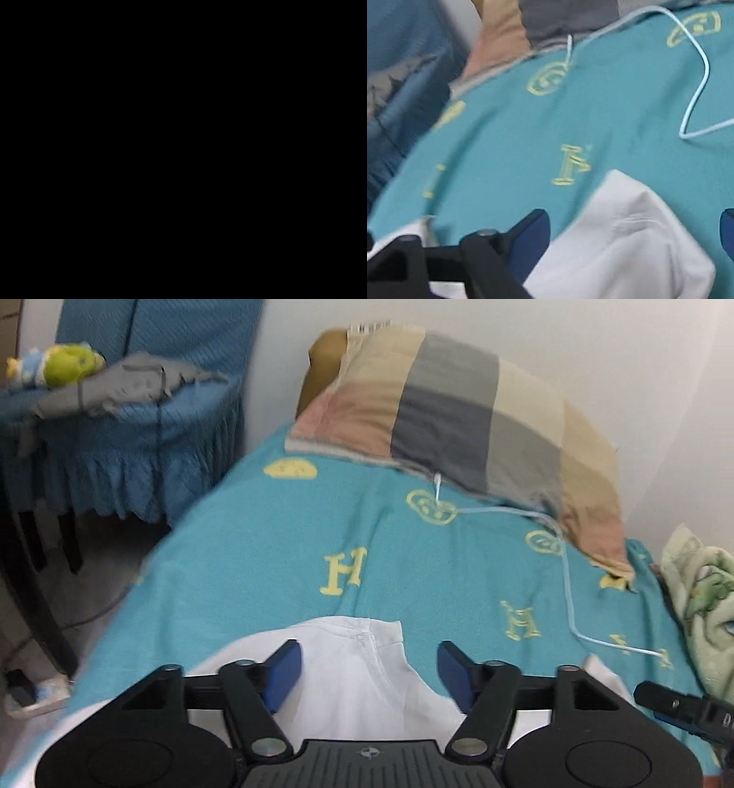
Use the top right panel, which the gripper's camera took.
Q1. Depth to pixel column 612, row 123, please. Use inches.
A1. 13.3 in

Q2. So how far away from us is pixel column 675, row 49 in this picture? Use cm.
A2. 38.3 cm

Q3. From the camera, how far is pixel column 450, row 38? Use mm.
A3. 1048 mm

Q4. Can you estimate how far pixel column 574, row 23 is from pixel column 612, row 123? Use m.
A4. 0.291 m

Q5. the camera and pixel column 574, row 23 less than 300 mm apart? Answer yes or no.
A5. no

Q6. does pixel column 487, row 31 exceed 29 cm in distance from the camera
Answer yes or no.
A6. yes

